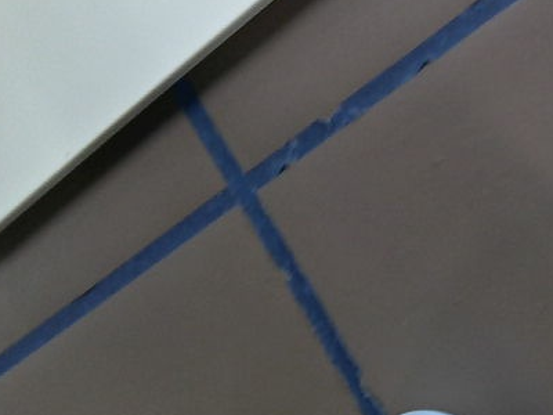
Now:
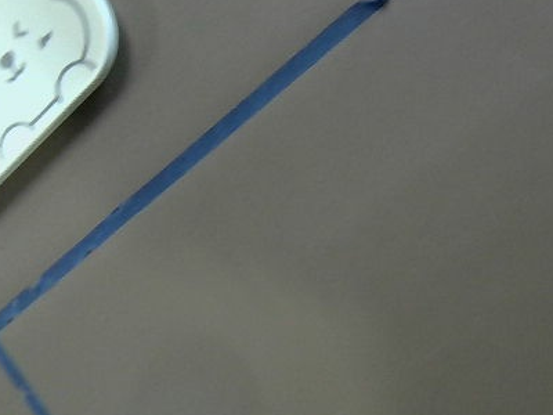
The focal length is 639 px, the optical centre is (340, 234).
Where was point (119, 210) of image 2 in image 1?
[478, 8]
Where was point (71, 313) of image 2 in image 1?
[382, 155]
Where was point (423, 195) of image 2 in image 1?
out of view
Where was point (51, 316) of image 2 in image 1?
[350, 160]
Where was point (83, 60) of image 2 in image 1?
out of view
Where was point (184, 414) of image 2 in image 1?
[551, 298]
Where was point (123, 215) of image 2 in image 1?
[484, 14]
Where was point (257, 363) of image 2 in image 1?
out of view
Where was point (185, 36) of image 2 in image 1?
out of view
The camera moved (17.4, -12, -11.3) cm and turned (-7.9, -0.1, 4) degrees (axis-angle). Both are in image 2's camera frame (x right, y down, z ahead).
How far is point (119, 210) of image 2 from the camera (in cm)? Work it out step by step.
In image 1: (478, 8)
Lens distortion: small
With the camera's turn undone = (478, 8) rotated by (7.9, 0.1, -4) degrees = (468, -107)
Disparity in x = 468 − 119 = 349 px
Pixels from centre = 468 − 340 = 128 px
Depth = (focal length × move right − pixels from centre × move ahead) / disparity = (639 × 17.4 − 128 × (-11.3)) / 349 = (11118.6 − (-1446.4)) / 349 = 12565 / 349 = 36.0 cm
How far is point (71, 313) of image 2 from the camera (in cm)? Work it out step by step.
In image 1: (382, 155)
Lens distortion: small
With the camera's turn undone = (382, 155) rotated by (7.9, 0.1, -4) degrees = (375, 61)
Disparity in x = 375 − 71 = 304 px
Pixels from centre = 375 − 340 = 35 px
Depth = (focal length × move right − pixels from centre × move ahead) / disparity = (639 × 17.4 − 35 × (-11.3)) / 304 = (11118.6 − (-395.5)) / 304 = 11514.1 / 304 = 37.9 cm
